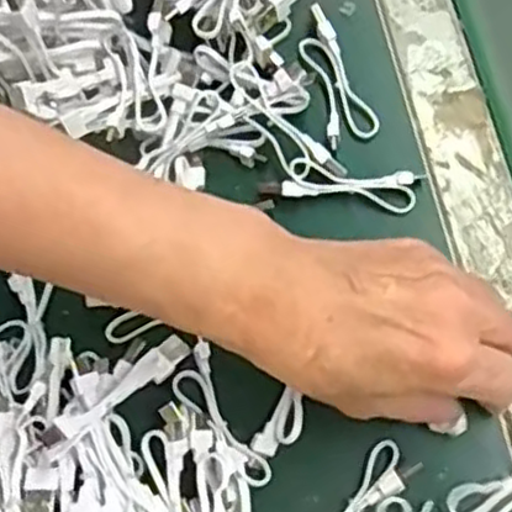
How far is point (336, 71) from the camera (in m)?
0.42
